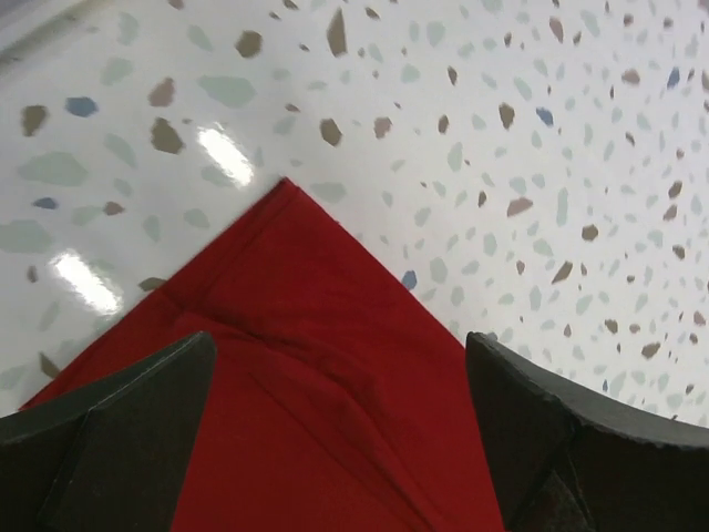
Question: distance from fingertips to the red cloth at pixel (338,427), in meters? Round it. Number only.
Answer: 0.19

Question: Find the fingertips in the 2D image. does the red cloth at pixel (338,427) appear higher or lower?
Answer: lower

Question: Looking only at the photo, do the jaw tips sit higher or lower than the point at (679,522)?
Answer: higher

